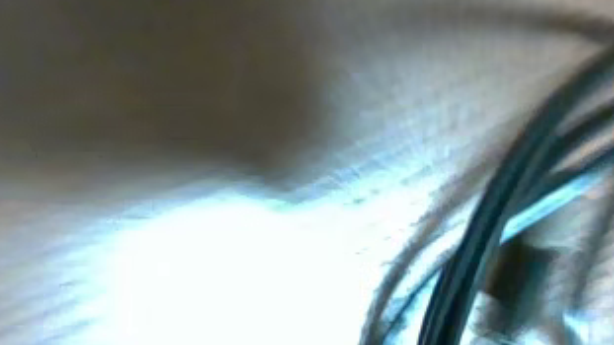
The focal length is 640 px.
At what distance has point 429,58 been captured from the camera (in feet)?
0.41

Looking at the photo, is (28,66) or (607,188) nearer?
(28,66)

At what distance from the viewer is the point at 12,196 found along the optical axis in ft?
0.40

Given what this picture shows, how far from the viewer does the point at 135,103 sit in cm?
12.0

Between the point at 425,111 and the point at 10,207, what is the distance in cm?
7.7

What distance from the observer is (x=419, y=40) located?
0.12 meters

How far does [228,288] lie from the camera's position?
0.13 m

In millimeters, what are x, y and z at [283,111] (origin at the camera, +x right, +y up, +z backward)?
(-4, 12, -124)

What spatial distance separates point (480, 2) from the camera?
12.3 centimetres

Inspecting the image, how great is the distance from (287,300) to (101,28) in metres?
0.06

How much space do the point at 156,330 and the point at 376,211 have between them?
4.9 cm

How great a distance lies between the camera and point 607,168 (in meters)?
0.14

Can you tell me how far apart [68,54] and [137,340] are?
0.06 metres

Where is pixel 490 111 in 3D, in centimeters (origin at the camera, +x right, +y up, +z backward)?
(3.8, 1.3, -13.0)

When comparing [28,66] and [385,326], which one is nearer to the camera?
[28,66]

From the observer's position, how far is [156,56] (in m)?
0.12

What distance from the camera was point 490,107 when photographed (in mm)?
130

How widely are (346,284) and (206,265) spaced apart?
29 millimetres

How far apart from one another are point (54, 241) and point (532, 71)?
0.10m

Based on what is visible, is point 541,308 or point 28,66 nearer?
point 28,66

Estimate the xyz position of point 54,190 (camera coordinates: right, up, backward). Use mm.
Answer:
(-43, -3, -123)
